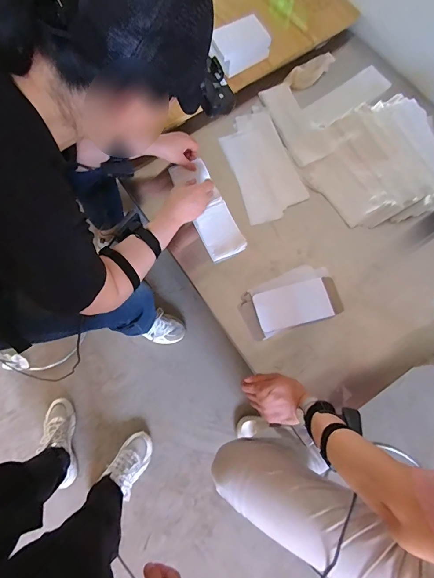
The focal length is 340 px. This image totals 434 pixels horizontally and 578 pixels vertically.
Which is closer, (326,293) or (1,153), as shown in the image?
(1,153)

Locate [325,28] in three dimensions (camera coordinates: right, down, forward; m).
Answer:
(0.304, -0.750, 1.005)

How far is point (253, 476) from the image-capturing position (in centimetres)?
68.1

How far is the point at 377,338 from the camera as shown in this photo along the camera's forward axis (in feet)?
2.54

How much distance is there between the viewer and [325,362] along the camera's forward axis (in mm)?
775

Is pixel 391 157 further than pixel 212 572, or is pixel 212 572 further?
pixel 212 572

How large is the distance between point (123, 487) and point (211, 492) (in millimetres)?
305

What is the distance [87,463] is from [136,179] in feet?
2.89

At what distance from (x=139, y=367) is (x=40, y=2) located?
1.01m

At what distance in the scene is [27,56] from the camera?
0.35 meters

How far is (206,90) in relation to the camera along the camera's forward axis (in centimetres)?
49.5

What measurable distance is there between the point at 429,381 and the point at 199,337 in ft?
2.54

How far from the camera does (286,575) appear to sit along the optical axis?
1052 millimetres

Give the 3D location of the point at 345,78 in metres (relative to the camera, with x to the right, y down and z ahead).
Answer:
(0.351, -0.586, 0.983)

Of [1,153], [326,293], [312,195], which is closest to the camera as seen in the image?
[1,153]

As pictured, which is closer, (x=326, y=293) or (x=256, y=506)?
(x=256, y=506)

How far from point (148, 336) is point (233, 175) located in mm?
597

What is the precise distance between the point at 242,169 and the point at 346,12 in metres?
0.56

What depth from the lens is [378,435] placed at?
4.053 feet

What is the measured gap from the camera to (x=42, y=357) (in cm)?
115.3

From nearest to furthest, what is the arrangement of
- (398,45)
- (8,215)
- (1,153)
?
(1,153)
(8,215)
(398,45)

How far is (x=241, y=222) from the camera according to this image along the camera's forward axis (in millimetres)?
834

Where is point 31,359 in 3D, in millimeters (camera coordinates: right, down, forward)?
(-651, 249, 1142)
